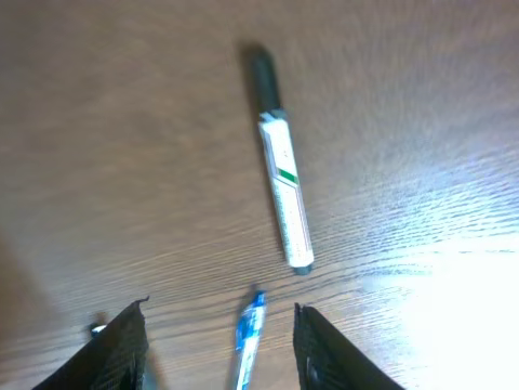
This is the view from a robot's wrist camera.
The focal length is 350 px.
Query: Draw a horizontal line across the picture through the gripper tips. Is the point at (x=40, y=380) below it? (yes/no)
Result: Yes
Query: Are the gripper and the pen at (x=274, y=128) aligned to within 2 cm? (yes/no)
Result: No
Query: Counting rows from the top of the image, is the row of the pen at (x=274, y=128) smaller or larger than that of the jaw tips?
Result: Smaller
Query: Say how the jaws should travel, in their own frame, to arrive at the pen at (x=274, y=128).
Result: Right by 3.0 cm / up by 2.1 cm / forward by 13.1 cm
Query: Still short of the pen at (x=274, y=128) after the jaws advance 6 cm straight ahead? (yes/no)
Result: Yes
